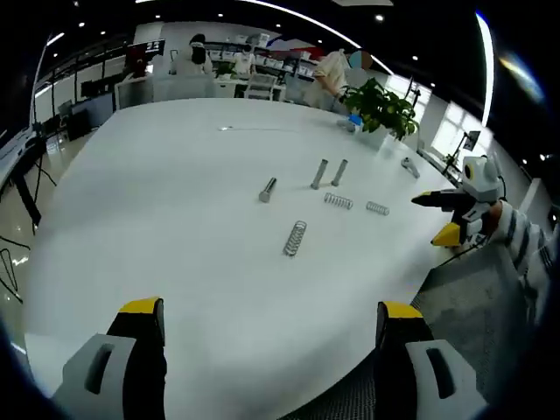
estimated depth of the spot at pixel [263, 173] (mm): 415
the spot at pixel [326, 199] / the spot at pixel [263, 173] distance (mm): 153
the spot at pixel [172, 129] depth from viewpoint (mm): 524
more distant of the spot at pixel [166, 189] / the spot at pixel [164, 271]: spot at pixel [166, 189]
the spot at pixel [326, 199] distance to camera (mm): 374
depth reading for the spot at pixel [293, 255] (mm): 251
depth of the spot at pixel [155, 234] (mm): 205
